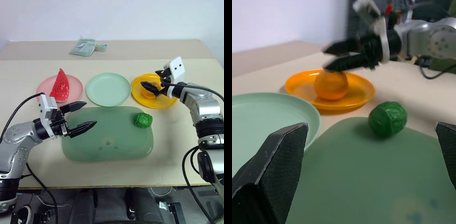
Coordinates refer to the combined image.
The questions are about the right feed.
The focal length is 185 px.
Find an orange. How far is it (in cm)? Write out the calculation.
Position in the image: (331, 85)
Edge pixels: (313, 83), (347, 87)
Span in pixels = √((347 − 313)² + (87 − 83)²) = 34 px
Real span ≈ 6.9 cm
Distance from the camera = focal length × real span ÷ span in pixels = 185 × 6.9 ÷ 34 = 37.5 cm
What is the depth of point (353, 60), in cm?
33.1
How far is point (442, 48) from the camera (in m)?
0.31
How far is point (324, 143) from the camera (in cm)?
27.5
